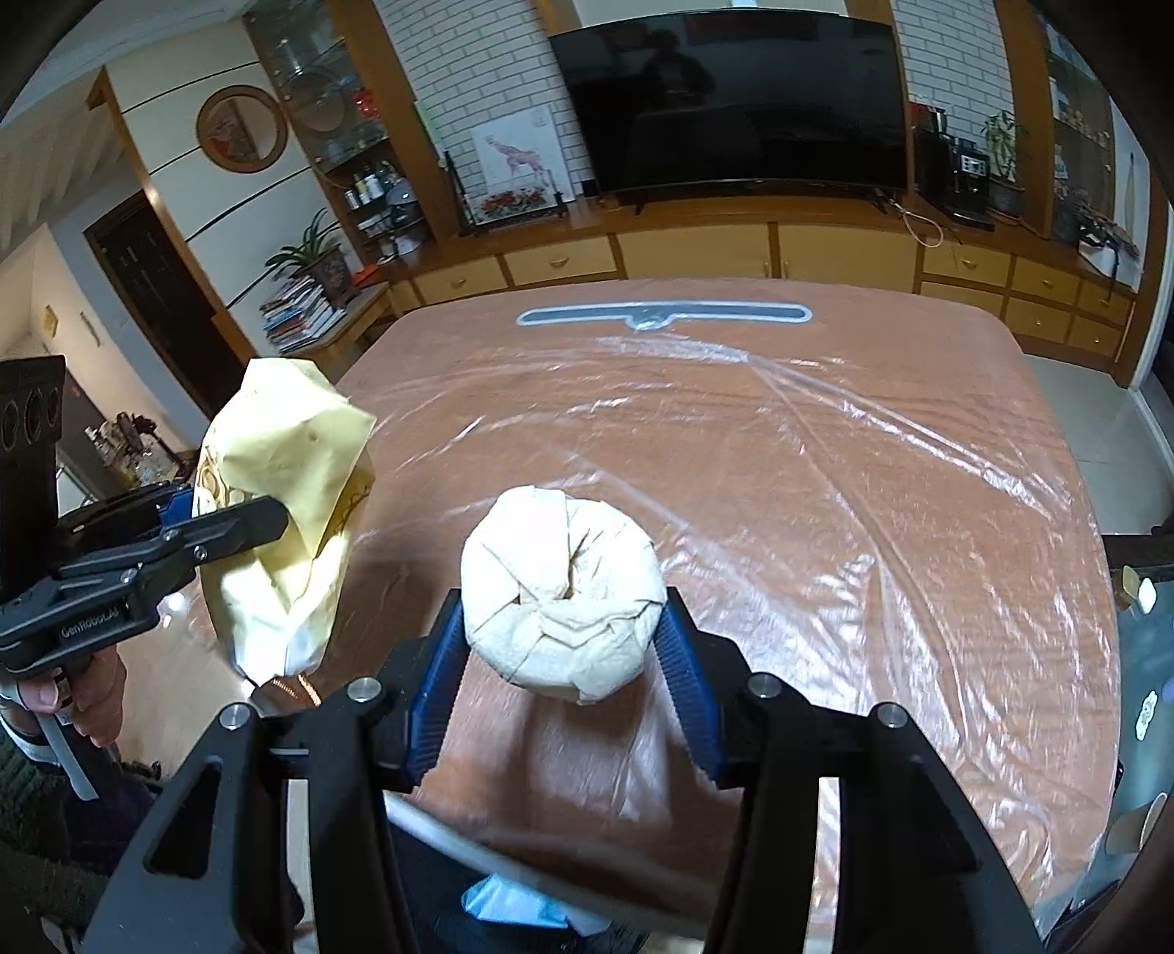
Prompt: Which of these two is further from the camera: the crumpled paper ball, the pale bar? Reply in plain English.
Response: The pale bar is more distant.

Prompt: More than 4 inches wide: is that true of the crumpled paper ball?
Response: no

